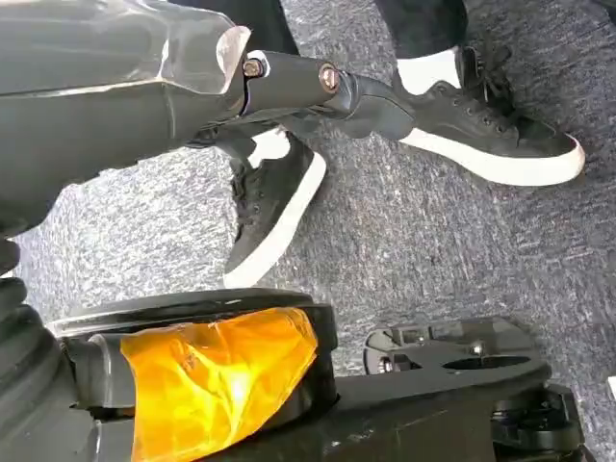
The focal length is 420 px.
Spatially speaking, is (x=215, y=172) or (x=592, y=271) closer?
(x=592, y=271)

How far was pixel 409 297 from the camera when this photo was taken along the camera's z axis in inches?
27.10

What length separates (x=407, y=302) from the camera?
68.8 cm

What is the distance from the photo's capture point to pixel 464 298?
65.6 centimetres

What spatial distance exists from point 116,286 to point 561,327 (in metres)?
0.864

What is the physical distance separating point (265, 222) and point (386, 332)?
26.4 centimetres

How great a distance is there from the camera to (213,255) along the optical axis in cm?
86.1

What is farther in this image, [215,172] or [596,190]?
[215,172]

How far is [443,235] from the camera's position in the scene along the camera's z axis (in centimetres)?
69.0

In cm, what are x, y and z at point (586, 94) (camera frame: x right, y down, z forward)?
(43.2, -21.1, 65.1)

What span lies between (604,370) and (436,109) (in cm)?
42.6

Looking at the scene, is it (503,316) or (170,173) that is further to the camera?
(170,173)

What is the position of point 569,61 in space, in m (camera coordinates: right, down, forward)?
(0.418, -0.272, 0.673)

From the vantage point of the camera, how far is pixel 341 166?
79.4 centimetres

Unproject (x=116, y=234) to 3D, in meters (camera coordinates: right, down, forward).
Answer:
(-0.451, 0.008, 0.978)

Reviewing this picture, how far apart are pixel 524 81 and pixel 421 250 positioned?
326mm

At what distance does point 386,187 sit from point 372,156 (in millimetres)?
68

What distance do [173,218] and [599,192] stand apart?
78.8cm

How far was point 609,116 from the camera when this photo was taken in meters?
0.632

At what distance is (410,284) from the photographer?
69.3 cm

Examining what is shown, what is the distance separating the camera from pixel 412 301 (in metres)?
0.685
